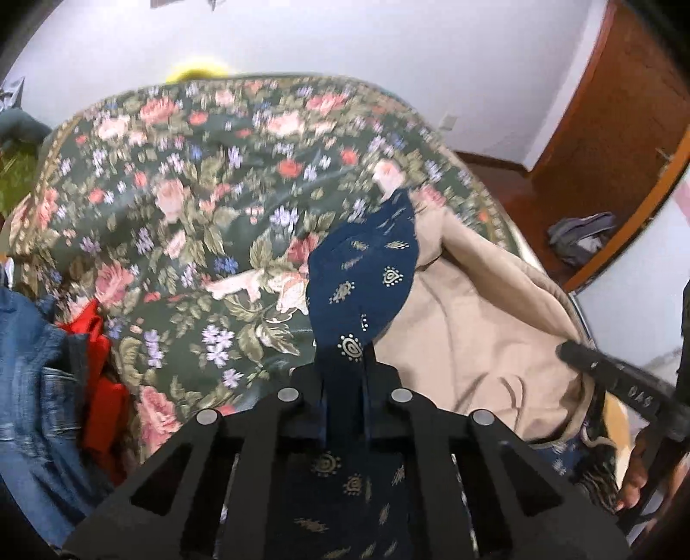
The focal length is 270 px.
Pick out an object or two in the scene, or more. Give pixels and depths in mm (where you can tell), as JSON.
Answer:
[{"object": "bed", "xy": [181, 206], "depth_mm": 238}, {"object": "denim garment", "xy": [30, 413]}]

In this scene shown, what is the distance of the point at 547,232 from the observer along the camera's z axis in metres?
1.158

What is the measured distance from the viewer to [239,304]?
0.162 m

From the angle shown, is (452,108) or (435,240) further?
(452,108)

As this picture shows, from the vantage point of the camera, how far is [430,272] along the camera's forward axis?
8.45 inches

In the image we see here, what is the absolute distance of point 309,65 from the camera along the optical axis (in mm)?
803

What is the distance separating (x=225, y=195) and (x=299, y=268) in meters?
0.120

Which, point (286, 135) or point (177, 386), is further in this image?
point (286, 135)

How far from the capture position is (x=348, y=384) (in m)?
0.090

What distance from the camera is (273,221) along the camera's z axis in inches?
8.81

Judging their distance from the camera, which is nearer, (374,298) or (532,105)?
(374,298)

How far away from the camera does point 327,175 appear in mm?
239

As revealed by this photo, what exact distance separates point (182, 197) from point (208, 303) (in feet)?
0.496

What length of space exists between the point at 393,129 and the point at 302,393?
12.45 inches

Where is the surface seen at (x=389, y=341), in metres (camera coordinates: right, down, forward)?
(0.027, 0.038, 0.155)

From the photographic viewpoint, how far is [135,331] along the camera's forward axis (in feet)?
0.523

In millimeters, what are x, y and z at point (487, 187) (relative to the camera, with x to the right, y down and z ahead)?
(822, -526, 1314)

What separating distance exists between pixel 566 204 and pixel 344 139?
1.760m
